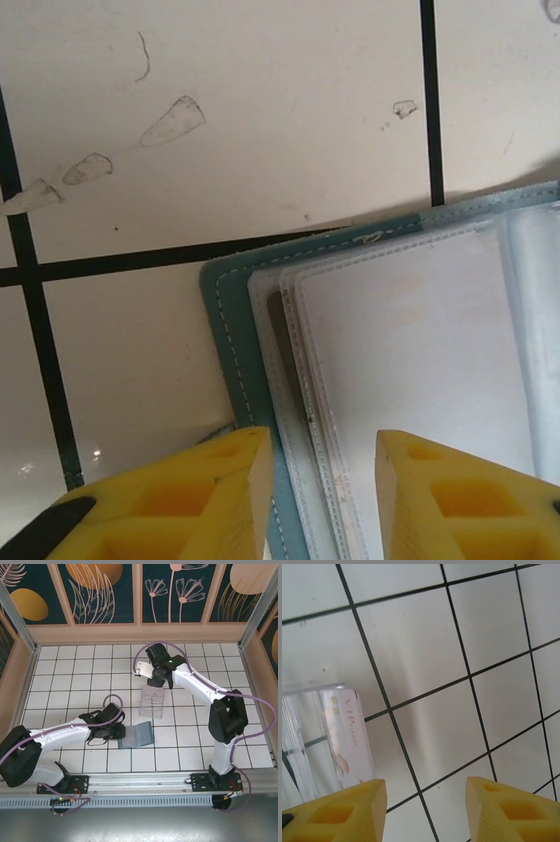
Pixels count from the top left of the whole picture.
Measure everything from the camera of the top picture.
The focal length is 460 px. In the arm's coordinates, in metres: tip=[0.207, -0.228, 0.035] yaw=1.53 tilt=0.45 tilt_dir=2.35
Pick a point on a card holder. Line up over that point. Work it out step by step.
Card holder: at (413, 349)
Where the gripper would land: (297, 410)
Error right in the image ≈ 0.029 m
Error up in the image ≈ 0.013 m
Image right, in the arm's axes = (cos(yaw), sin(yaw)) = (cos(1.53), sin(1.53)) = (0.041, 0.999)
Image up, in the arm's axes = (-sin(yaw), cos(yaw)) = (-0.999, 0.041)
Move = error right × image right + error up × image up = 0.029 × (0.041, 0.999) + 0.013 × (-0.999, 0.041) = (-0.012, 0.030) m
New position = tip + move = (0.207, -0.228) + (-0.012, 0.030) = (0.195, -0.198) m
Length of the move = √((-0.012)² + 0.030²) = 0.032 m
Lined up already (within 0.02 m)? 0.032 ≥ 0.02, so no
